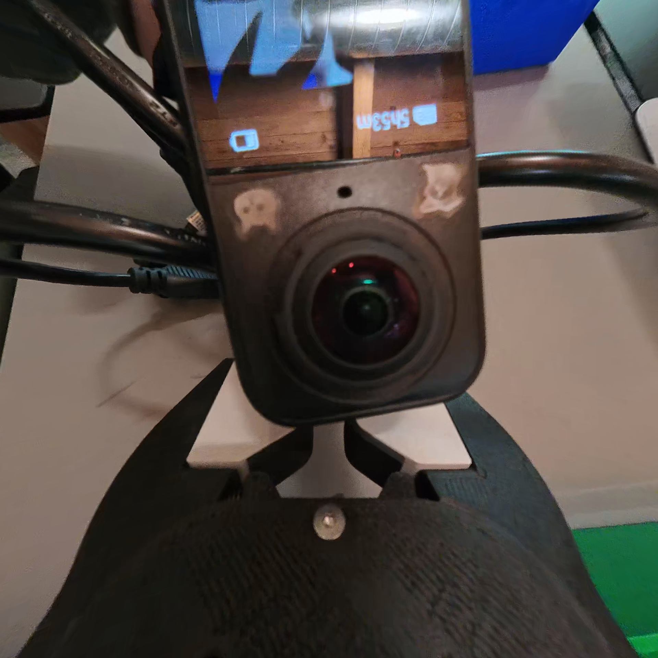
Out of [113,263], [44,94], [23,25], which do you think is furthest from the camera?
[44,94]

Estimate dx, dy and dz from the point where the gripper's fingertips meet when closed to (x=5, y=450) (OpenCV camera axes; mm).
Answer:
(-237, 97, 58)

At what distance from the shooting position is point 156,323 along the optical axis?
22.5 centimetres

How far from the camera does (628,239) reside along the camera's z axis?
23.6cm

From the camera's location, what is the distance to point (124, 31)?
0.297 ft

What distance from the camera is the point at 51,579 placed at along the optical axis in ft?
0.59

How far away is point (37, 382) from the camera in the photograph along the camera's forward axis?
0.704 feet

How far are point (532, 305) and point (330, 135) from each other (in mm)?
247

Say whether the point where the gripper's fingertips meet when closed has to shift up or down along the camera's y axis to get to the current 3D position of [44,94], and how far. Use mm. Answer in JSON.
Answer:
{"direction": "up", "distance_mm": 260}

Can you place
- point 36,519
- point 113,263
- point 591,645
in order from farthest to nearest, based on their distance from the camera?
point 113,263 → point 36,519 → point 591,645

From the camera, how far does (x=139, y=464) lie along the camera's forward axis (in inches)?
2.47

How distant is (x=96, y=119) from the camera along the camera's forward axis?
11.17 inches

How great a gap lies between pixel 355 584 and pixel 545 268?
0.27 m

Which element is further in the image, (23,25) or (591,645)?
(23,25)

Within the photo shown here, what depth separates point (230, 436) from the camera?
6.9cm

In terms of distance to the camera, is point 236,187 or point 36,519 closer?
point 236,187

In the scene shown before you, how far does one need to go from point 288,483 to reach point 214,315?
14.0cm

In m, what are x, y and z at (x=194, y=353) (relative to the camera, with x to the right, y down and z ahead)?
(-0.106, 0.020, 0.218)

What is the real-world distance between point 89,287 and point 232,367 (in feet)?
0.76

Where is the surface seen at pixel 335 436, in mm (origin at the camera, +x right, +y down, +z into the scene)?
(5, 78, 200)

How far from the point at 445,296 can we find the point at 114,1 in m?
0.13

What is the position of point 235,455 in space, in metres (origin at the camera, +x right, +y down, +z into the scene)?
(-0.022, 0.030, 0.065)

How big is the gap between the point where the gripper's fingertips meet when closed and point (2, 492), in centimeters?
26.6

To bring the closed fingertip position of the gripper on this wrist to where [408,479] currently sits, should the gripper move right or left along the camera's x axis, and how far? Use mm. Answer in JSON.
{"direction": "right", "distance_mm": 17}

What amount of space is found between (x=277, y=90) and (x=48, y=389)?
28.4cm

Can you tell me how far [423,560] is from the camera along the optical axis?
4.5 centimetres
